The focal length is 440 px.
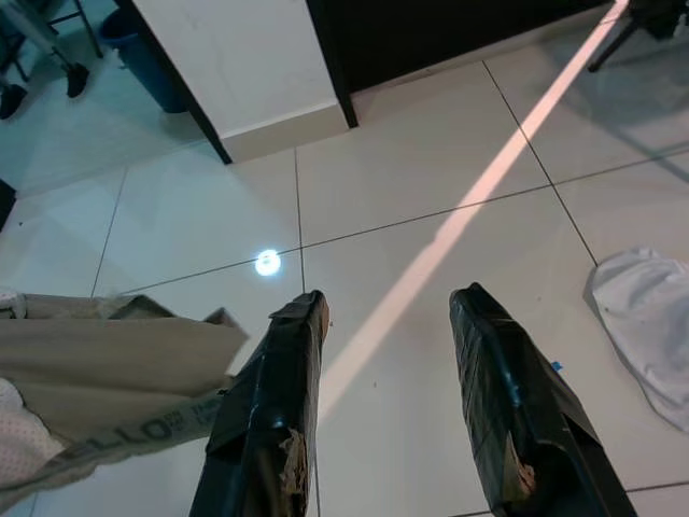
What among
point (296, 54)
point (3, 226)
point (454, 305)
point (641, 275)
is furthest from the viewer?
point (3, 226)

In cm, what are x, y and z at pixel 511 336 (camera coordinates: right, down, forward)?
(2.9, 1.4, 7.7)

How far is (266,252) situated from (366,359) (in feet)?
1.157

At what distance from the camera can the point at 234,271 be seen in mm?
1011

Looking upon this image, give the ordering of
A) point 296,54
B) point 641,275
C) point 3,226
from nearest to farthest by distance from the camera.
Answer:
point 641,275 < point 296,54 < point 3,226

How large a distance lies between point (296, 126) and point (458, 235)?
509mm

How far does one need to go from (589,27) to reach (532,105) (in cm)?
31.6

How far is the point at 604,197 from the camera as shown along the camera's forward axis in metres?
0.886

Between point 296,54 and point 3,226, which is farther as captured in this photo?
point 3,226

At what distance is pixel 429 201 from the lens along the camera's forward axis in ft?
3.216

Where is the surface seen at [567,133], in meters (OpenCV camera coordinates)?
(0.497, -0.282, 0.988)

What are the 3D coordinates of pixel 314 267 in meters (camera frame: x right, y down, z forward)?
(-0.071, 0.022, 0.963)

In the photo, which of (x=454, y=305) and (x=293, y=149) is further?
(x=293, y=149)

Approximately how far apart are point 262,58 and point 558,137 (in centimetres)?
68.7

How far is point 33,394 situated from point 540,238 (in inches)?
33.31

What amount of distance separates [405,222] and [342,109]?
1.177 ft

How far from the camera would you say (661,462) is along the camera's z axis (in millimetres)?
645

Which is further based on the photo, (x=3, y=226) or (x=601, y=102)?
(x=3, y=226)

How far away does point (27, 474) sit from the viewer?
0.253 meters

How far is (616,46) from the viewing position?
97.6 cm

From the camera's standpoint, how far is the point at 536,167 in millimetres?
960

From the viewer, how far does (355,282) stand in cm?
92.1

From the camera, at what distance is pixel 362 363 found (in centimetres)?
83.5
